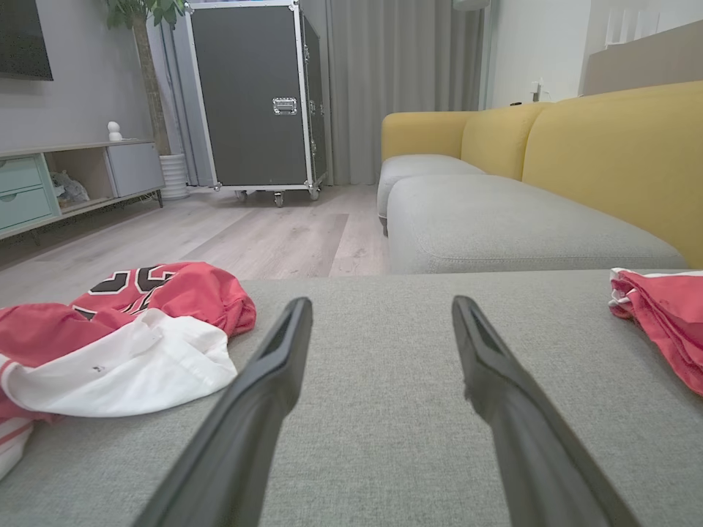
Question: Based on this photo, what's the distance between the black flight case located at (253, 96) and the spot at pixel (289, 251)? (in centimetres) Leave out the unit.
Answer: 132.5

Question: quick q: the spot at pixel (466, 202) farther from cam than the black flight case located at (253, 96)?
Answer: nope

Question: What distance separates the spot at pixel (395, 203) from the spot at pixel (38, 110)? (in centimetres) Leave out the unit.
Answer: 227.5

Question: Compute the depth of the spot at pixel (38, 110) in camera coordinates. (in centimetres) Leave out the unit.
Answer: 220.6

